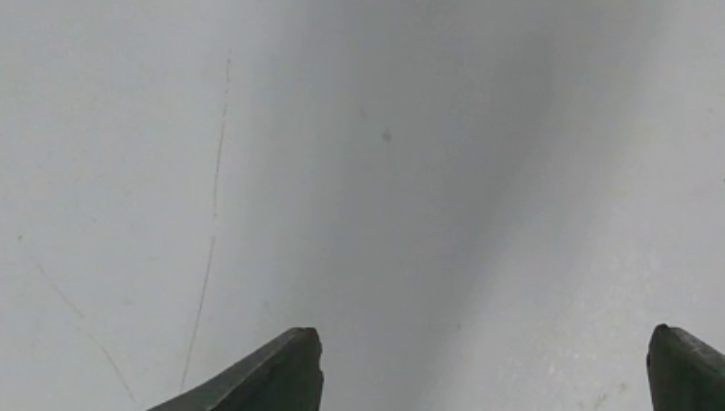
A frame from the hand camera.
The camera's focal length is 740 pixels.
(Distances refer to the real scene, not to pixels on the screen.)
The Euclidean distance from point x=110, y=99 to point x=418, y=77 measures 5.0 in.
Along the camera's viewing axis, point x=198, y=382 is 12.7 in out.
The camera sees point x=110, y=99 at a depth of 12.6 in.
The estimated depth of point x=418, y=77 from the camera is 11.7 in.
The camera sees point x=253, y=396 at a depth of 4.2 in.
